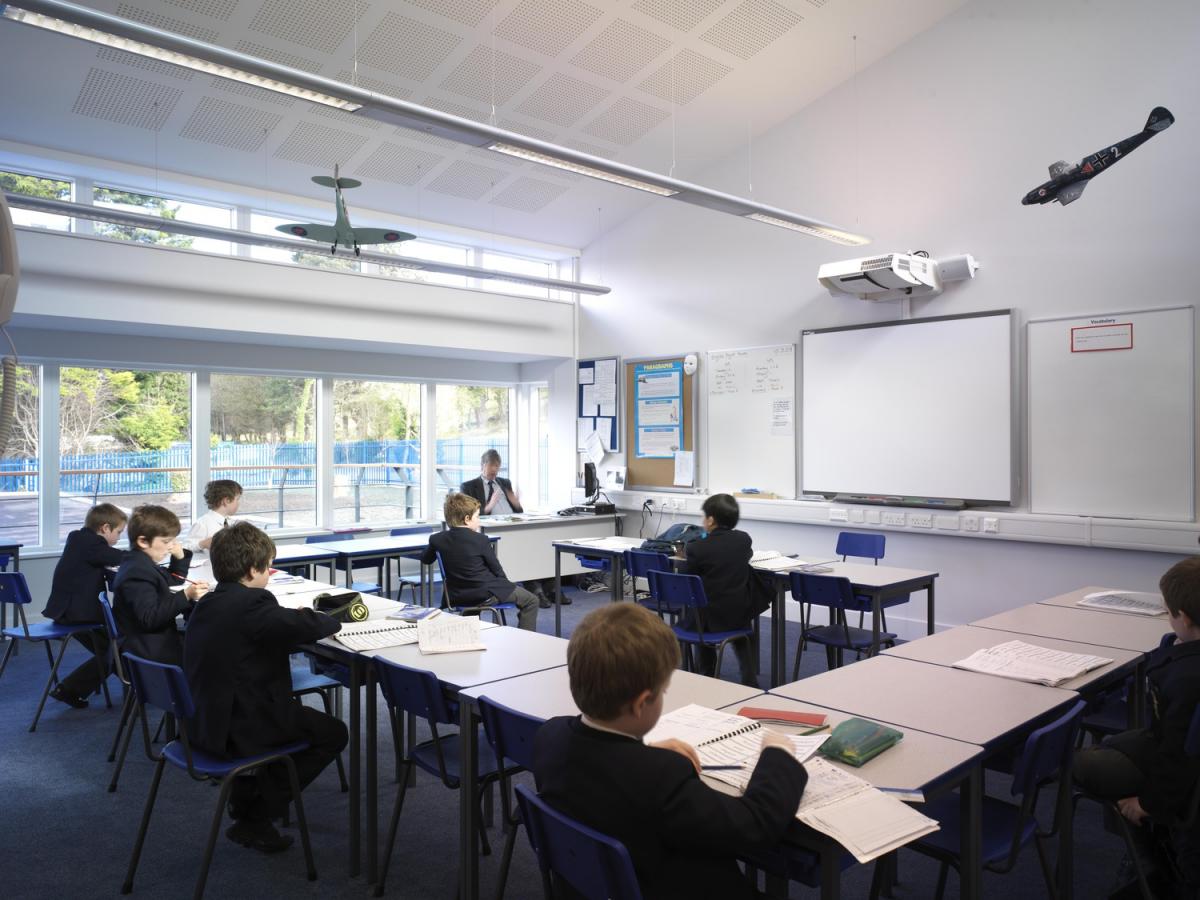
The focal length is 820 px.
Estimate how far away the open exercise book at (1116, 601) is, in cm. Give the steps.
Edges: (1080, 599), (1165, 610)
True size: about 37.4 cm
Apparent size = sqrt((1165 - 1080)^2 + (610 - 599)^2) = 86 px
Distance = focal length * true size / apparent size = 820 * 37.4 / 86 = 356.6 cm
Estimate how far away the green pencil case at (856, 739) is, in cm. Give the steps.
Edges: (824, 742), (898, 742)
True size: about 16.6 cm
Apparent size = 898 - 824 = 74 px
Distance = focal length * true size / apparent size = 820 * 16.6 / 74 = 183.9 cm
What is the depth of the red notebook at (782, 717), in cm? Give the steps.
Edges: (737, 713), (827, 720)
True size: about 21.9 cm
Apparent size = sqrt((827 - 737)^2 + (720 - 713)^2) = 90 px
Distance = focal length * true size / apparent size = 820 * 21.9 / 90 = 199.5 cm
